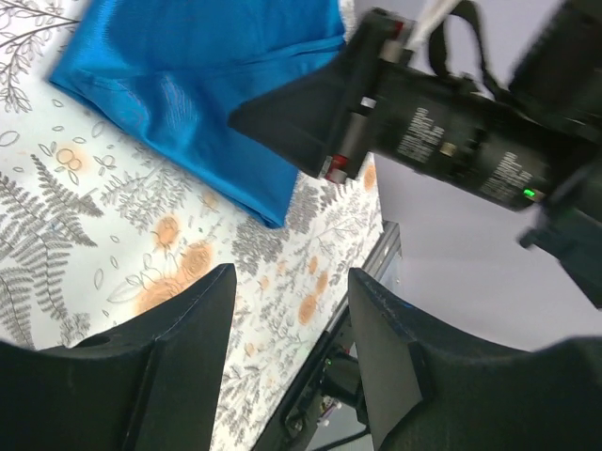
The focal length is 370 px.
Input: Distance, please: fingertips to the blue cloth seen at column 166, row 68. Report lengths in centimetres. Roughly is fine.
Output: 16
